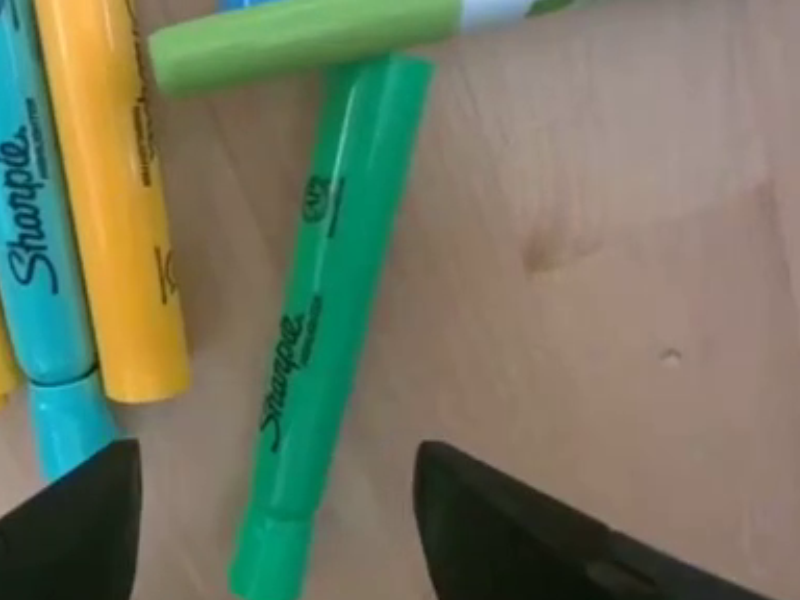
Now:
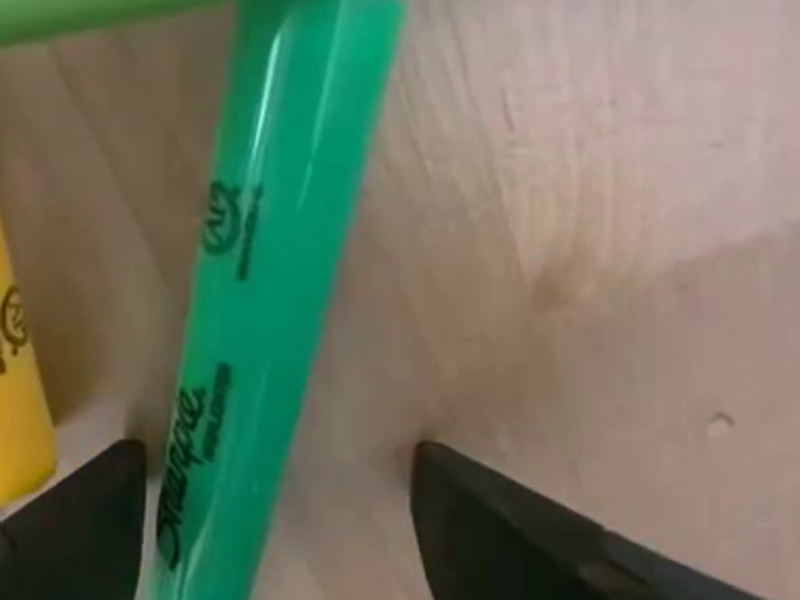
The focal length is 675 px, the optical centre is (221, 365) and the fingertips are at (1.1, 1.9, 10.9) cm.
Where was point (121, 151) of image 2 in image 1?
[242, 157]
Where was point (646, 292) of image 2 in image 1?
[608, 255]
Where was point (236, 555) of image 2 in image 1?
[316, 449]
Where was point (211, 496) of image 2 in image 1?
[304, 395]
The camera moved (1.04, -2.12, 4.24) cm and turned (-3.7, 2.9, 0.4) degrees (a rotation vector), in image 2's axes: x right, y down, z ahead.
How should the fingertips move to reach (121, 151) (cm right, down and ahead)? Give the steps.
Same point in image 1: (242, 157)
Lens distortion: small
Corrected for the turn = (242, 157) rotated by (3.7, -2.9, -0.4) degrees = (206, 108)
Shift in x = 206 - 121 = 85 px
Pixels from centre = 206 - 221 = -15 px
Depth = (focal length * move right - pixels from centre * move ahead) / shift = (675 * 1.04 - (-15) * 4.24) / 85 = (702 - (-63.6)) / 85 = 765.6 / 85 = 9.0 cm
Right of the camera = (x - centre x) * depth / focal length = (121 - 221) * 9.0 / 675 = -1.3 cm
Down from the camera = (y - centre y) * depth / focal length = (151 - 365) * 9.0 / 675 = -2.9 cm
Offset = (right, down, depth) - fingertips = (-1.3, -2.9, 9.0) - (1.1, 1.9, 10.9) = (-2.4, -4.8, -1.9) cm
Would the fingertips close on that exact spot? no
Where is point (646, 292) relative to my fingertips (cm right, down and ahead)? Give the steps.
Same point in image 1: (608, 255)
Lens distortion: small
Corrected for the turn = (608, 255) rotated by (3.7, -2.9, -0.4) degrees = (567, 211)
Shift in y = 211 - 292 = -81 px
Pixels from centre = 211 - 365 = -154 px
Depth = (focal length * move down - pixels from centre * move ahead) / shift = (675 * (-2.12) - (-154) * 4.24) / (-81) = (-1431 - (-652.96)) / (-81) = -778.04 / (-81) = 9.6 cm
Right of the camera = (x - centre x) * depth / focal length = (646 - 221) * 9.6 / 675 = 6.0 cm
Down from the camera = (y - centre y) * depth / focal length = (292 - 365) * 9.6 / 675 = -1.0 cm
Offset = (right, down, depth) - fingertips = (6.0, -1.0, 9.6) - (1.1, 1.9, 10.9) = (4.9, -2.9, -1.3) cm
Would the fingertips close on that exact spot? no
